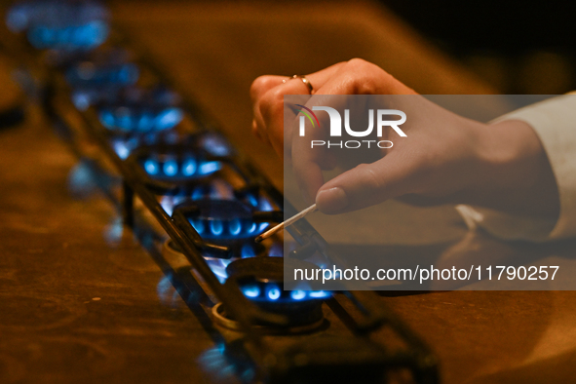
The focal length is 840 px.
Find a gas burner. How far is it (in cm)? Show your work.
Location: (273, 294)
Edge pixels: (226, 272), (323, 316)
Apparent span = sqrt((323 - 226)^2 + (316 - 272)^2) = 107 px
Actual span ≈ 5.3 cm
Distance = focal length * actual span / apparent span = 840 * 5.3 / 107 = 41.6 cm
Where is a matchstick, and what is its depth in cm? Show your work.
Location: (287, 223)
Edge pixels: (255, 241), (315, 207)
Apparent span = sqrt((315 - 255)^2 + (241 - 207)^2) = 69 px
Actual span ≈ 3.9 cm
Distance = focal length * actual span / apparent span = 840 * 3.9 / 69 = 47.5 cm
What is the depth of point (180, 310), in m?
0.446
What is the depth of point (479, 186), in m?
0.515
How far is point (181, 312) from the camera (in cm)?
44.4
